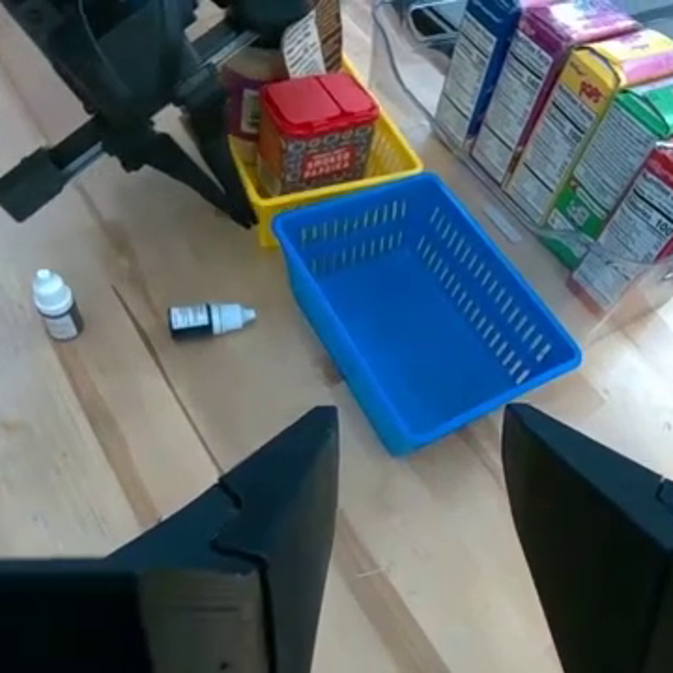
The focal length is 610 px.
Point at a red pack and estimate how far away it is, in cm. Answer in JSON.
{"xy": [318, 109], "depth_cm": 35.5}
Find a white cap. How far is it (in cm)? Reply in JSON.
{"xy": [53, 292], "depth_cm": 31.1}
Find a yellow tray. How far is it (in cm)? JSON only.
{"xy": [393, 161], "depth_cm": 40.6}
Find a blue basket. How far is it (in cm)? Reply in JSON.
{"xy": [440, 329], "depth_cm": 38.1}
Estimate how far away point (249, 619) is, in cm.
5.7
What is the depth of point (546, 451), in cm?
8.4
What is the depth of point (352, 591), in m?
0.290
